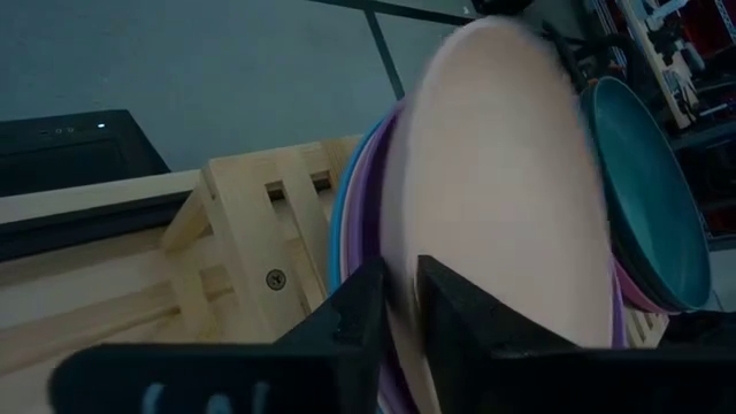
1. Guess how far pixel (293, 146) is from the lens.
7.1 in
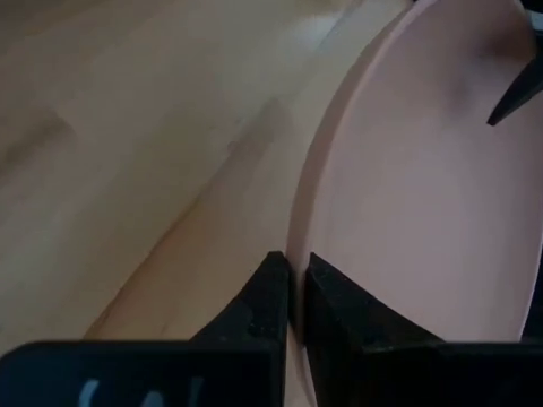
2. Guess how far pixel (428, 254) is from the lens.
6.3 in
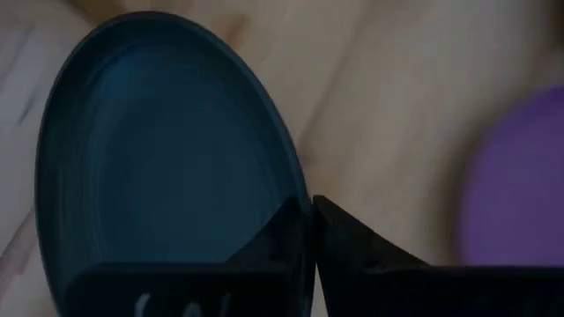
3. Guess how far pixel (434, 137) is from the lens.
8.2 in
